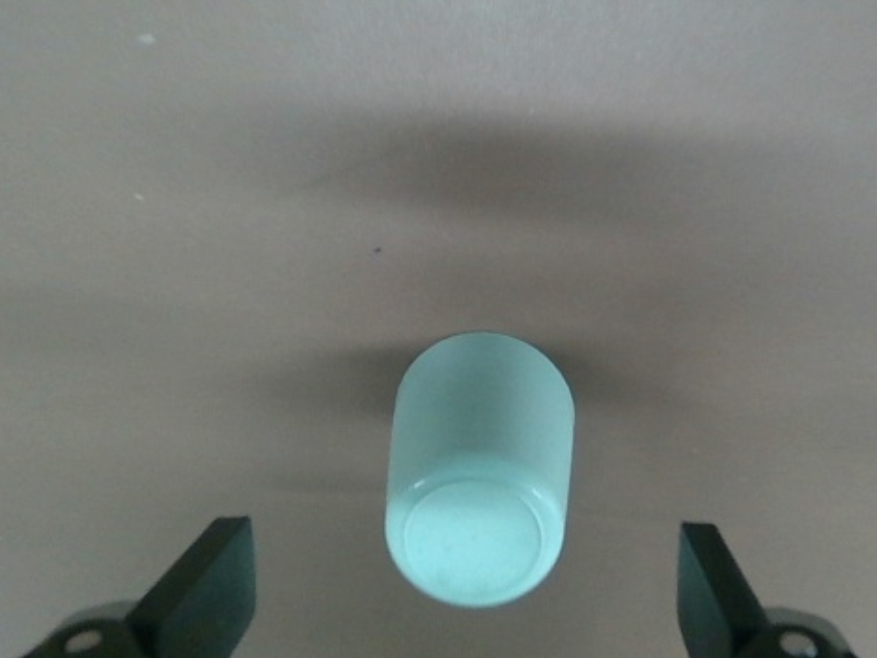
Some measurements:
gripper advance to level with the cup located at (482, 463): 2.1 inches.
